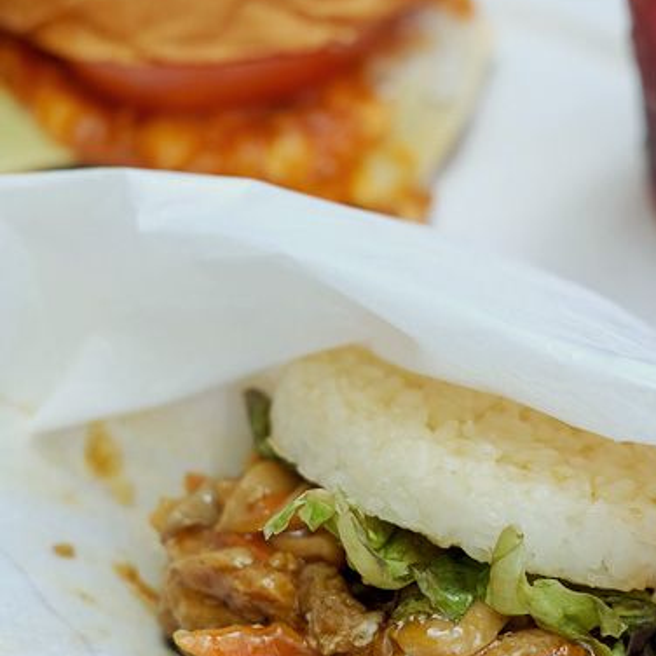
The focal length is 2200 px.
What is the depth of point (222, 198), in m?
0.37
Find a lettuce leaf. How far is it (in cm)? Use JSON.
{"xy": [501, 587], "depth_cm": 34.3}
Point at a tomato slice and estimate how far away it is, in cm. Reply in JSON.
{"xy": [222, 79], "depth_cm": 51.0}
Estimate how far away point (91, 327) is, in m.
0.40
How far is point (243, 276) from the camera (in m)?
0.38
